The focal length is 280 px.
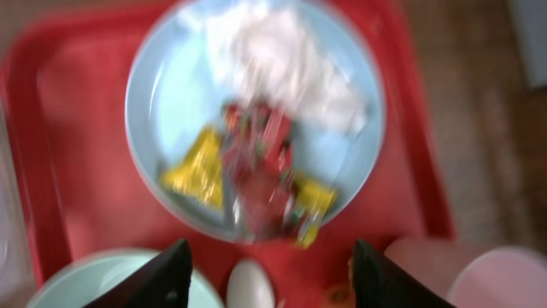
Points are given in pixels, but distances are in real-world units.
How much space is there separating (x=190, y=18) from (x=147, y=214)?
146 mm

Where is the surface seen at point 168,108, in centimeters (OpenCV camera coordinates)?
(-7.8, -3.5, 20.6)

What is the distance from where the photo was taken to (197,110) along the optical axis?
0.210 metres

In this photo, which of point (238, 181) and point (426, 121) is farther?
point (426, 121)

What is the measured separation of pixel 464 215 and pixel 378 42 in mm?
167

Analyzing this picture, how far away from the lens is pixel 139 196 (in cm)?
20.4

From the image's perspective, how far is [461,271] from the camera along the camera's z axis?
0.139 meters

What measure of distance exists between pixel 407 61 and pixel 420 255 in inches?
5.83

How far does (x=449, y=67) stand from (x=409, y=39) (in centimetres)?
4.5

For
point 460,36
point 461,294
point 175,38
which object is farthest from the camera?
point 460,36

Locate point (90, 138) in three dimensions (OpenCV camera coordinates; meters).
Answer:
(-0.134, -0.012, 0.201)

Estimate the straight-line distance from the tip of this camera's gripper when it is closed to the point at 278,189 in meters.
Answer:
0.055

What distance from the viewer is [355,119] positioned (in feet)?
0.694

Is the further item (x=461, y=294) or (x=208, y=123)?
(x=208, y=123)

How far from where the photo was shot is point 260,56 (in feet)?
0.647

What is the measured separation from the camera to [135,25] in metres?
0.208

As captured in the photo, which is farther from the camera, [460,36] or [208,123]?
[460,36]

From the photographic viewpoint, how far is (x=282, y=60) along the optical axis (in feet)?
0.639

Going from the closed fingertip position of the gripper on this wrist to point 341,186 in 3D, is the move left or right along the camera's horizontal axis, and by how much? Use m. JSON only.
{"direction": "right", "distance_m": 0.052}

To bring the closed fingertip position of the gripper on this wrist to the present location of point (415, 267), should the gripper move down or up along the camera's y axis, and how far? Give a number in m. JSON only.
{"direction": "down", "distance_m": 0.035}

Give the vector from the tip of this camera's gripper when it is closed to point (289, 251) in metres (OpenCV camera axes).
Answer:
(0.013, 0.041, 0.120)

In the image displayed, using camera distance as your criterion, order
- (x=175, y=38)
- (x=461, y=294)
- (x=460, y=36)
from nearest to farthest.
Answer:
1. (x=461, y=294)
2. (x=175, y=38)
3. (x=460, y=36)

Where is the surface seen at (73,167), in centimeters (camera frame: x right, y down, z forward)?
(-14.5, 0.9, 19.9)

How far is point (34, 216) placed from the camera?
0.608 ft

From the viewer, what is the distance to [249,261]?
8.18 inches

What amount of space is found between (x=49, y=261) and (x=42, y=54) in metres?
0.146

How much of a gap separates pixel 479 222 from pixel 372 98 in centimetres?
14.9
